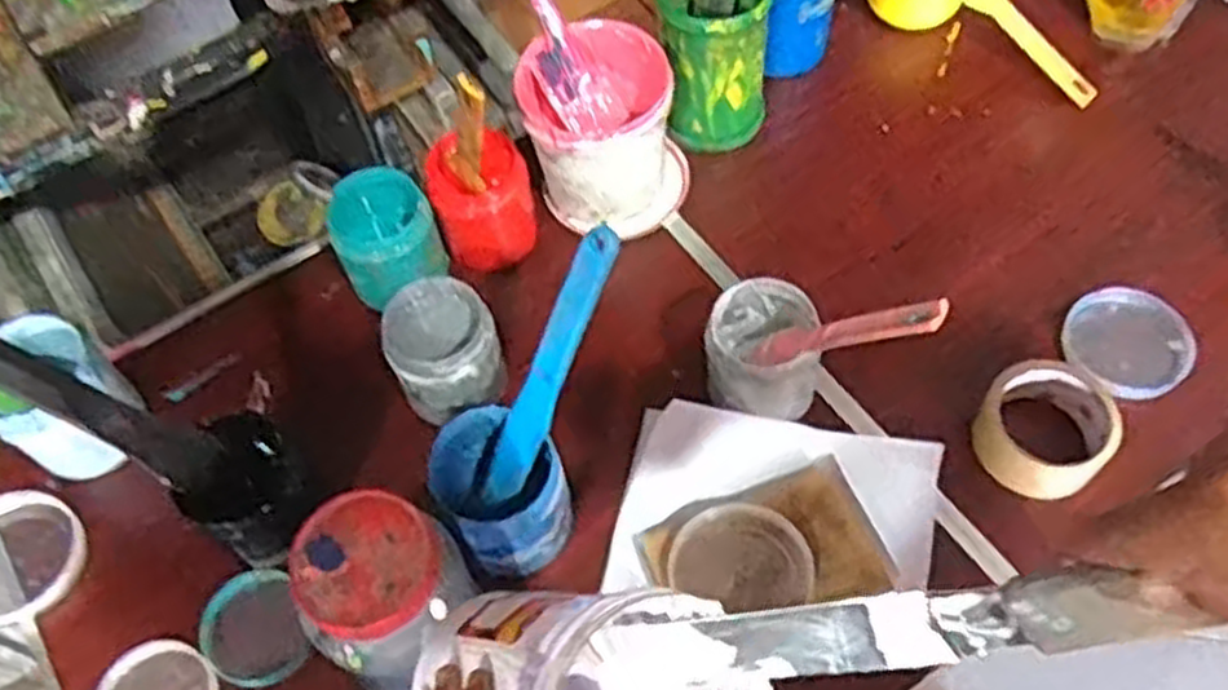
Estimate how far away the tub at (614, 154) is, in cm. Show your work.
Opposite edges: (622, 20), (623, 240)
True size: about 18.8 cm
Size in pixels = sqrt((623 - 622)^2 + (240 - 20)^2) = 220 px
Focal length: about 1010 px
Depth = focal length * true size / size in pixels = 1010 * 18.8 / 220 = 86.3 cm
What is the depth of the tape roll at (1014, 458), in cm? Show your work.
Opposite edges: (970, 429), (1124, 429)
True size: about 11.3 cm
Size in pixels = 1124 - 970 = 154 px
Depth = focal length * true size / size in pixels = 1010 * 11.3 / 154 = 74.1 cm
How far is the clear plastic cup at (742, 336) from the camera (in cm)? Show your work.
Opposite edges: (764, 276), (763, 416)
True size: about 10.5 cm
Size in pixels = sqrt((764 - 763)^2 + (416 - 276)^2) = 140 px
Depth = focal length * true size / size in pixels = 1010 * 10.5 / 140 = 75.8 cm
